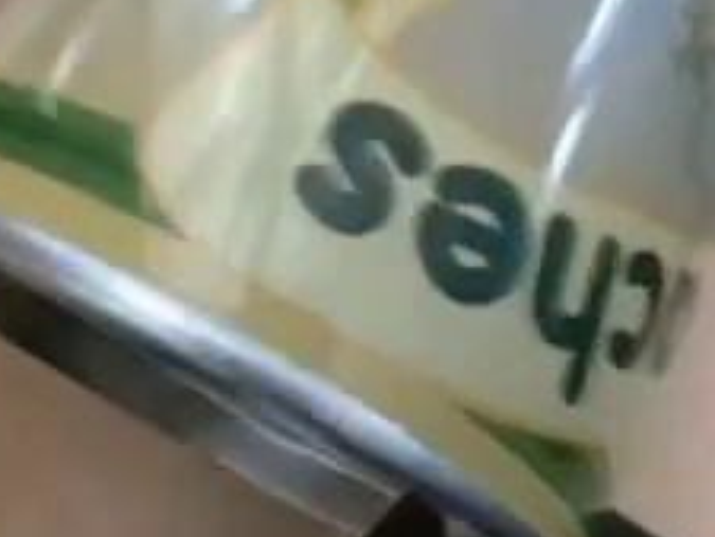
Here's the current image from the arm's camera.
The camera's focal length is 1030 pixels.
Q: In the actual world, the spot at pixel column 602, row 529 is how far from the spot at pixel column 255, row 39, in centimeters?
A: Estimated: 5.3 cm.
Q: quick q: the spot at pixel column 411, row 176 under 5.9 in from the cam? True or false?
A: true
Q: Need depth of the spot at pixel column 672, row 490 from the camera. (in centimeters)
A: 12.4 cm from the camera.
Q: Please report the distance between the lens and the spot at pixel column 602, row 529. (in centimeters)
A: It's about 9.2 cm away.
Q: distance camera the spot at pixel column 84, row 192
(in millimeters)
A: Looks like 73 mm.
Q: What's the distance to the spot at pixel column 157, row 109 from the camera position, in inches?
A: The camera is 2.9 in from the spot at pixel column 157, row 109.
